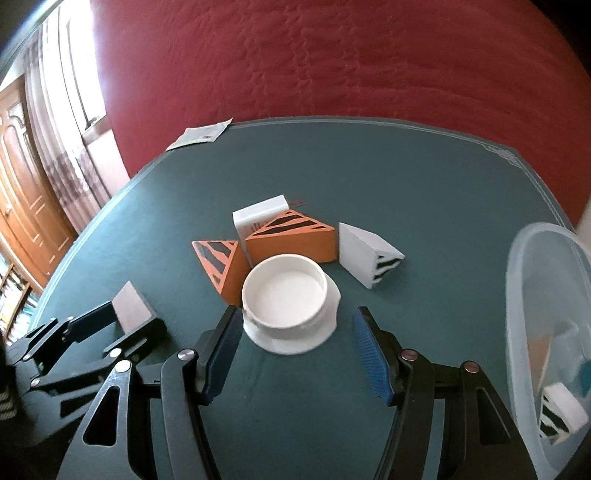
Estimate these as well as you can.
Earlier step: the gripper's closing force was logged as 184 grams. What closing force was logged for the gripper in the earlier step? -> 184 grams
Which is further into the scene, point column 404, row 72 or point column 234, row 280? Tell me briefly. -> Point column 404, row 72, it's more distant.
What's the depth of the white cup at pixel column 284, row 293 in this frame? Tell me briefly. -> I'd say 14 cm.
depth from camera for point column 110, row 228
Tell me briefly. -> Around 27 cm.
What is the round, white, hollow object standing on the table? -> It looks like a small white cup or dish with a wider, uneven base.
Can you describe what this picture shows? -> A black gripper reaches over a dark green tabletop holding a round white container and several orange and white wedge-shaped blocks, with a translucent bin at the right and a red backdrop behind.
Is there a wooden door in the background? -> Yes, on the left.
What's the 3D distance point column 316, row 415 to the white cup at pixel column 284, row 293? Tell me briefly. -> My estimate is 8 cm.
